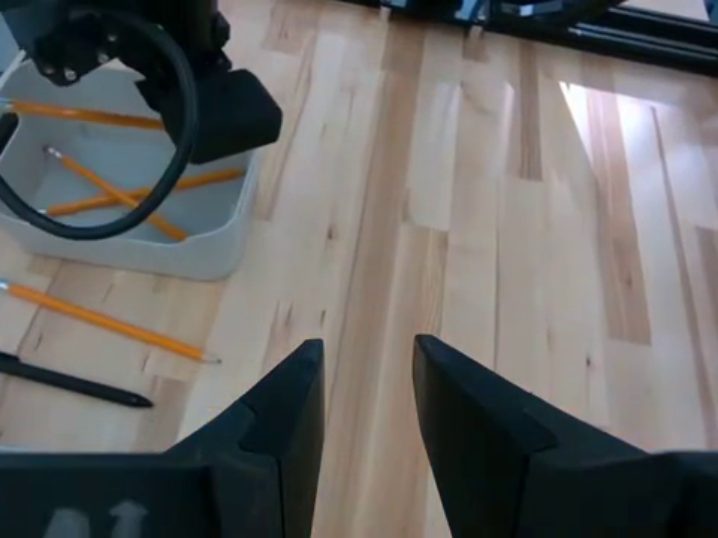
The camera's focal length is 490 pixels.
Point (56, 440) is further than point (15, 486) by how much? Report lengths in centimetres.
27.2
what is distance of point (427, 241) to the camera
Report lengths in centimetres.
42.8
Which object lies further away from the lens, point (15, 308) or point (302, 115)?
point (302, 115)
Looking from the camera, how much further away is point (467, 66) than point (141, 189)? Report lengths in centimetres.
14.8
